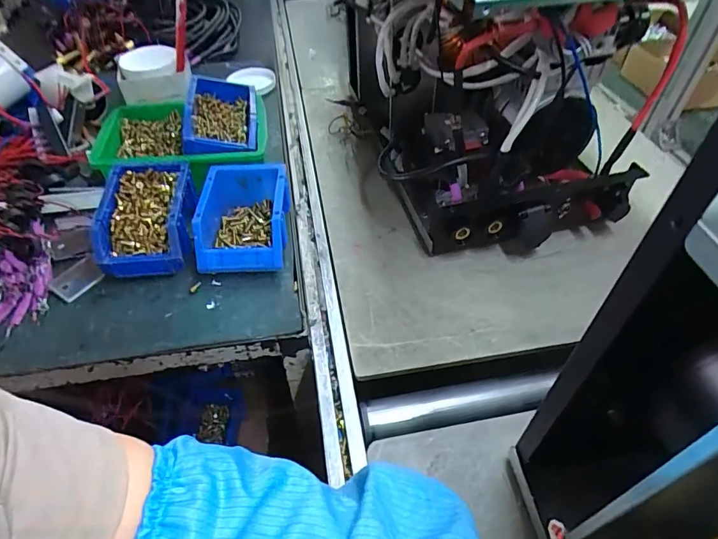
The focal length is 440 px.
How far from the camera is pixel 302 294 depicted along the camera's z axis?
1.877ft

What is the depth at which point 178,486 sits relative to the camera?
260 millimetres

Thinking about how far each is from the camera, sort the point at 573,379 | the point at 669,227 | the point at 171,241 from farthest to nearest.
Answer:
the point at 171,241 > the point at 573,379 > the point at 669,227

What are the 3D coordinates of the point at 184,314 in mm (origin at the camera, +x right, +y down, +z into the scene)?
(-214, 55, 542)

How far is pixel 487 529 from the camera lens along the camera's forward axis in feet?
1.31

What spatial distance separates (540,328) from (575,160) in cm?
31.4

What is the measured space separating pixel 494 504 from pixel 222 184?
51.6 cm

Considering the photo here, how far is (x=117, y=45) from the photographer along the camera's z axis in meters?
0.96

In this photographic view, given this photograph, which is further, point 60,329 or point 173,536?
point 60,329

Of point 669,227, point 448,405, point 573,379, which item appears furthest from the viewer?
point 448,405

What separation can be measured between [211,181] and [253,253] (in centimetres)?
13.1

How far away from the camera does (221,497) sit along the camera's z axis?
265 mm

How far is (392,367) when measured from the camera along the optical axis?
0.51 m

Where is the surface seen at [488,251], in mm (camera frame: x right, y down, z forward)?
(184, -25, 628)

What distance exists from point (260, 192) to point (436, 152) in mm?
261

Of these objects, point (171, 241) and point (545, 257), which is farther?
point (545, 257)

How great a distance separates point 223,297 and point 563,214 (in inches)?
18.85

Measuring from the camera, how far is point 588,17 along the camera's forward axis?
18.12 inches

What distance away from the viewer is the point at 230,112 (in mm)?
724

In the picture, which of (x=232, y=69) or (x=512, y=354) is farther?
(x=232, y=69)

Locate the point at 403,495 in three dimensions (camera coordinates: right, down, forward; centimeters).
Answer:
(3.3, 16.6, 32.4)

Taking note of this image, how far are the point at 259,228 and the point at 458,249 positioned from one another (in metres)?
0.28

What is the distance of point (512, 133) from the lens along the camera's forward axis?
1.803ft
